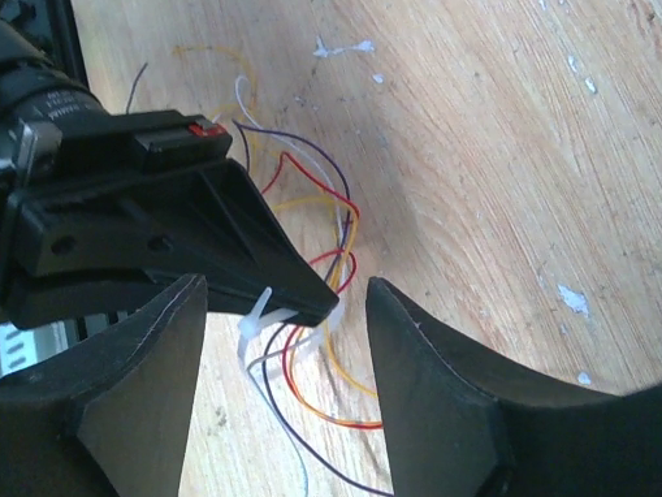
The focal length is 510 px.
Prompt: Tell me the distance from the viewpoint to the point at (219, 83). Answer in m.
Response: 0.348

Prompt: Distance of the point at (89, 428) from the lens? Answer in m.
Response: 0.069

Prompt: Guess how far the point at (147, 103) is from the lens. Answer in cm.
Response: 37.2

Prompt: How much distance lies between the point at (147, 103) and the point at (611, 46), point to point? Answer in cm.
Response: 30.1

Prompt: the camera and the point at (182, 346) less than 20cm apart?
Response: yes

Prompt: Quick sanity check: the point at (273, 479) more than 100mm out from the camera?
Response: yes

